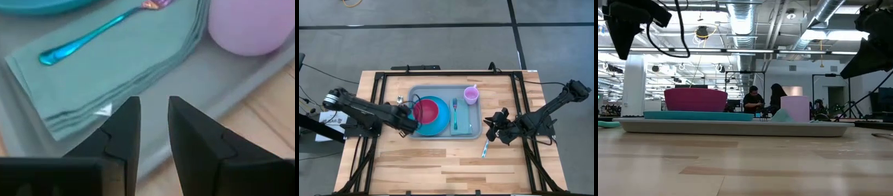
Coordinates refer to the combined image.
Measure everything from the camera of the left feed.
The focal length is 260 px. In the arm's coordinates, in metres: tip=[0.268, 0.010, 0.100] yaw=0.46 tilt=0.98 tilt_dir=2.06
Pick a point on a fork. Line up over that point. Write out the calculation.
Fork: pixel (105, 25)
Where the gripper would land: (149, 166)
Error right in the image ~ -0.046 m
Error up in the image ~ 0.160 m
Image right, in the arm's axes = (cos(yaw), sin(yaw)) = (cos(0.46), sin(0.46)) = (0.896, 0.444)
Image up, in the arm's axes = (-sin(yaw), cos(yaw)) = (-0.444, 0.896)
Move = error right * image right + error up * image up = -0.046 * (0.896, 0.444) + 0.160 * (-0.444, 0.896) = (-0.112, 0.123) m
Target = tip + move = (0.268, 0.010) + (-0.112, 0.123) = (0.156, 0.133) m
Distance to move = sqrt((-0.112)**2 + 0.123**2) = 0.166 m
Lined up before moving (within 0.02 m)? 0.166 >= 0.02, so no
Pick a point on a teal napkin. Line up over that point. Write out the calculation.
Teal napkin: pixel (112, 68)
Where the gripper would land: (149, 166)
Error right in the image ~ -0.034 m
Error up in the image ~ 0.102 m
Image right, in the arm's axes = (cos(yaw), sin(yaw)) = (cos(0.46), sin(0.46)) = (0.896, 0.444)
Image up, in the arm's axes = (-sin(yaw), cos(yaw)) = (-0.444, 0.896)
Move = error right * image right + error up * image up = -0.034 * (0.896, 0.444) + 0.102 * (-0.444, 0.896) = (-0.076, 0.076) m
Target = tip + move = (0.268, 0.010) + (-0.076, 0.076) = (0.192, 0.086) m
Distance to move = sqrt((-0.076)**2 + 0.076**2) = 0.107 m
Lined up before moving (within 0.02 m)? 0.107 >= 0.02, so no
